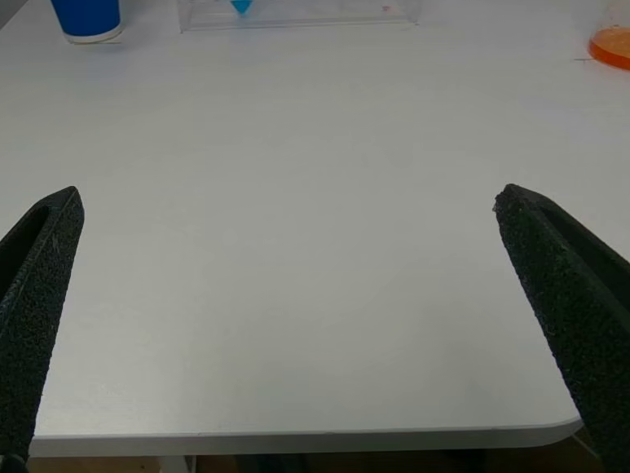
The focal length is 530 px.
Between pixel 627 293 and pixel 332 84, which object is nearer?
pixel 627 293

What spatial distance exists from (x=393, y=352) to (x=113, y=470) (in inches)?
5.49

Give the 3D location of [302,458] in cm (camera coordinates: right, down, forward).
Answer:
(-0.6, 9.3, 22.5)

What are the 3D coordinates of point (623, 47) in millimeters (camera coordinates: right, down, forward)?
(247, -153, 449)

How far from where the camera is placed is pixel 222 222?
1.013ft

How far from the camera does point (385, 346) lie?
0.252 metres

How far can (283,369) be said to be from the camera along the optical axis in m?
0.241

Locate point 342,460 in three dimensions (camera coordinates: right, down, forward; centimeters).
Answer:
(1.1, 9.5, 23.0)

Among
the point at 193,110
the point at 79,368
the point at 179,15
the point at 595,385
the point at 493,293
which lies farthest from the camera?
the point at 179,15

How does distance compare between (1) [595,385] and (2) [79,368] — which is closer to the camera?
(1) [595,385]

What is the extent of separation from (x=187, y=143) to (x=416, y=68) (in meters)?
0.208

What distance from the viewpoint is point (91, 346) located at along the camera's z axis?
24.5cm

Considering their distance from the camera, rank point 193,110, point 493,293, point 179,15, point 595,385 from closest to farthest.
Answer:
point 595,385 → point 493,293 → point 193,110 → point 179,15

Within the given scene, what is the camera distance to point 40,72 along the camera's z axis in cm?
44.4

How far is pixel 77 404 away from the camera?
22.3 cm

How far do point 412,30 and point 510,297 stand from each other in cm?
32.1

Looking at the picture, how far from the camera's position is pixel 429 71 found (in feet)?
1.462

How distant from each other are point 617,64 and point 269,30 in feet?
0.984

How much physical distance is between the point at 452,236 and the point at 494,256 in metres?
0.024

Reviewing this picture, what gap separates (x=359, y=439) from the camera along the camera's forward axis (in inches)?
8.73

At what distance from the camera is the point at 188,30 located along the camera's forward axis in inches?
20.02

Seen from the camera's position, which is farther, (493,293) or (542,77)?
(542,77)

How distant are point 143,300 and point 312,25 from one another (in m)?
0.353
